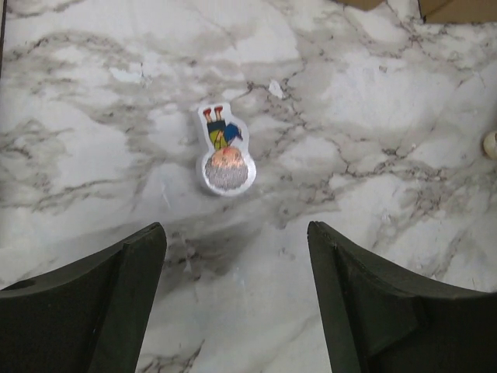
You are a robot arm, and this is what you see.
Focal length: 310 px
How far are the gripper fingertips from the small cartoon-child sticker located at 227,166?
[A] 76 mm [B] 166 mm [C] 16 mm [D] 34 mm
=> D
Is the box located at 454,12 on the left or right of the gripper as seen in the photo?
[A] right [B] left
=> A
